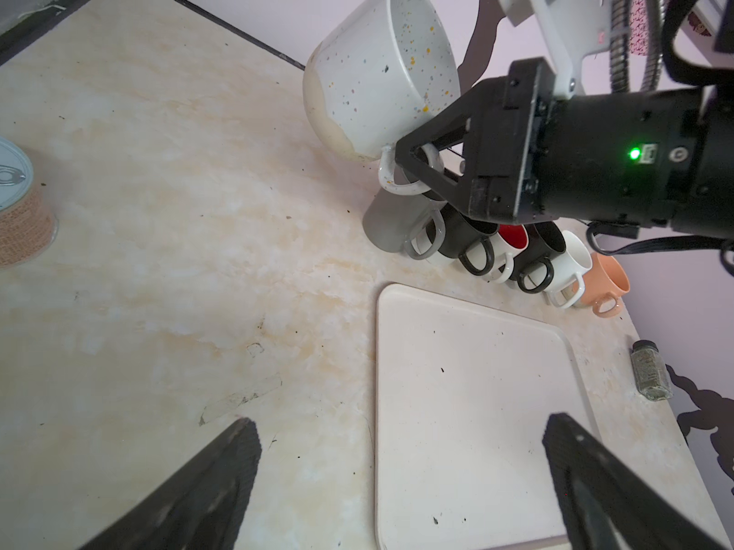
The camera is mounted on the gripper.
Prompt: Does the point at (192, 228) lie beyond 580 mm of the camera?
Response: No.

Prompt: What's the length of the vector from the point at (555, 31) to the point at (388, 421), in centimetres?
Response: About 32.9 cm.

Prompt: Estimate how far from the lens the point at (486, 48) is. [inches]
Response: About 21.9 in.

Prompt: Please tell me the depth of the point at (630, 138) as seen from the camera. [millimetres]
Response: About 114 mm.

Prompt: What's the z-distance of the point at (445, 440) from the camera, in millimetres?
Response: About 349 mm.

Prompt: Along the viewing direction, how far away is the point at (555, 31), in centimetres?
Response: About 13.3 cm.

